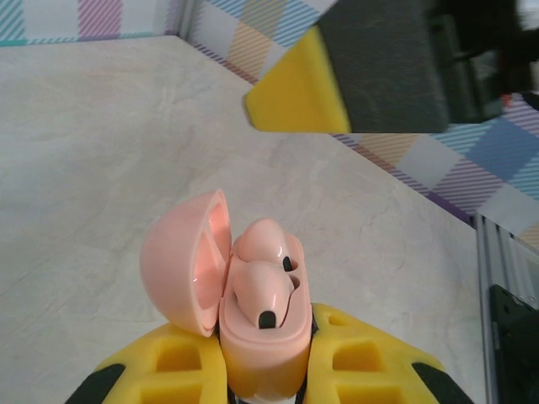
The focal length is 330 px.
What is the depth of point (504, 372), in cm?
34.8
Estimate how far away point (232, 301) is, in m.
0.071
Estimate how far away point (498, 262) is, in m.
0.530
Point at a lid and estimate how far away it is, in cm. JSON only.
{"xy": [186, 247], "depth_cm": 6.5}
